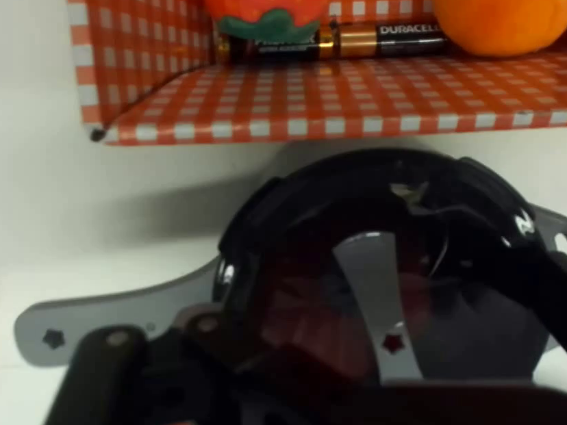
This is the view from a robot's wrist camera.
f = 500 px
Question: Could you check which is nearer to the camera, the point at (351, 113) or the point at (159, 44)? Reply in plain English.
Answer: The point at (351, 113), I think.

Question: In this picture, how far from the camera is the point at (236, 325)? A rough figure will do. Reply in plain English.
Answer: Somewhere near 11 cm.

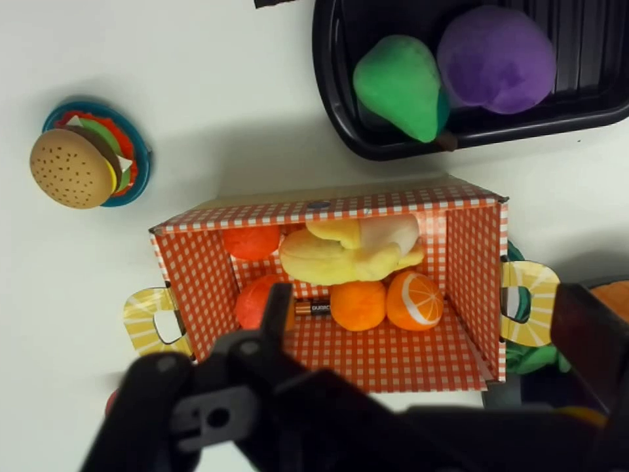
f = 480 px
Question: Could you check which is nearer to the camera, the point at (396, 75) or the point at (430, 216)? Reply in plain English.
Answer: The point at (396, 75), I think.

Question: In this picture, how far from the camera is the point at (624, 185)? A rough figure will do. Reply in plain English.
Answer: Somewhere near 42 cm.

